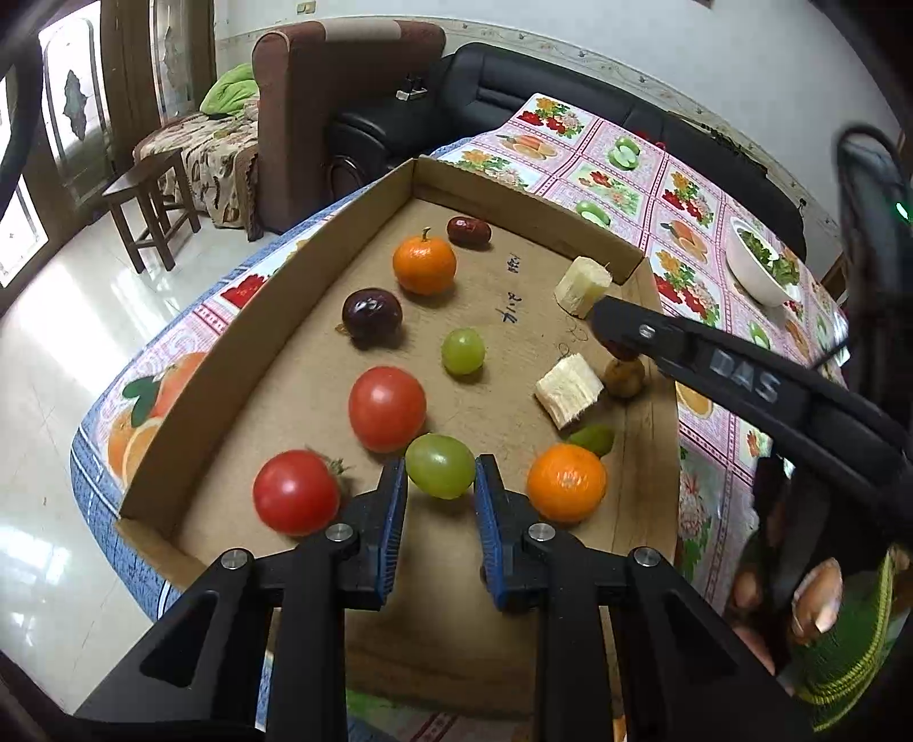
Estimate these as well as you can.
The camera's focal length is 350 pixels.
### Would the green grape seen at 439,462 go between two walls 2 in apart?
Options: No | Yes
Yes

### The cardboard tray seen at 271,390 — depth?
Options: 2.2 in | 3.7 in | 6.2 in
6.2 in

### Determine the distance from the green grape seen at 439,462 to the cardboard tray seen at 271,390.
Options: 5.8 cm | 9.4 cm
9.4 cm

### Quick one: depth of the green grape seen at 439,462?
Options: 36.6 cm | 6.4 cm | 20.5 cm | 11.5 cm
11.5 cm

